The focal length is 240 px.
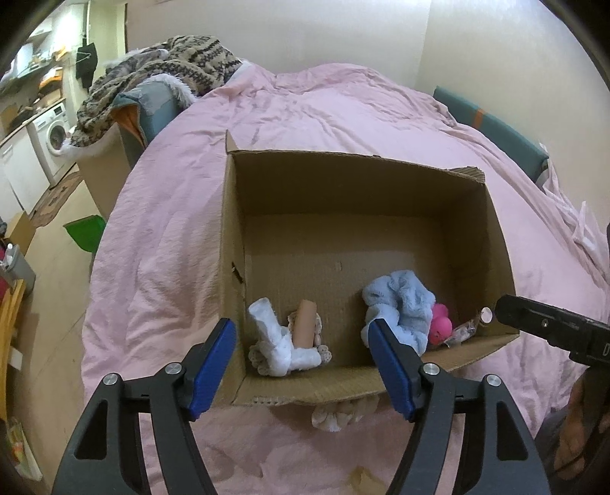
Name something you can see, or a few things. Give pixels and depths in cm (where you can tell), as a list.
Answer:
- open cardboard box (343, 183): 21.7 cm
- fluffy blue scrunchie (397, 301): 22.0 cm
- pink soft toy (440, 328): 21.4 cm
- white rolled cloth (275, 339): 18.4 cm
- tan tube (305, 322): 21.4 cm
- clear plastic bag (463, 331)

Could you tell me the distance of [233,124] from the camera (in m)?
0.528

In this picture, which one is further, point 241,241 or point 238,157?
point 241,241

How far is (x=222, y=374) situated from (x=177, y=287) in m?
0.199

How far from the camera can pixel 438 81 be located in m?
1.106

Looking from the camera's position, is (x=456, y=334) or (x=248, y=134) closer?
(x=456, y=334)

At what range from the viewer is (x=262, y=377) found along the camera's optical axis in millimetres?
190

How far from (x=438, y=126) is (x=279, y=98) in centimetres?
77.5

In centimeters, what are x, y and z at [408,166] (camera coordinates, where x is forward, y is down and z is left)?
(19.4, -8.7, -9.9)

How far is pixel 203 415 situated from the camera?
6.52 inches

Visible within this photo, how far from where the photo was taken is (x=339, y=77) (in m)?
1.073

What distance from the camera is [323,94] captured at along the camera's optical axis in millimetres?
989

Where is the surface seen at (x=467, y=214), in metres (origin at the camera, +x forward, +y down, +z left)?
(0.243, -0.056, -0.211)

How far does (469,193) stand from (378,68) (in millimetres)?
1669

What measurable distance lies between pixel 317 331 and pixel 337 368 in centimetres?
4.4

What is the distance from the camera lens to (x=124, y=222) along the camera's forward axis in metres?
0.268

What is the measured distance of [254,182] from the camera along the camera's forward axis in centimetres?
20.5

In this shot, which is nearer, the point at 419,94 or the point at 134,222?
the point at 134,222
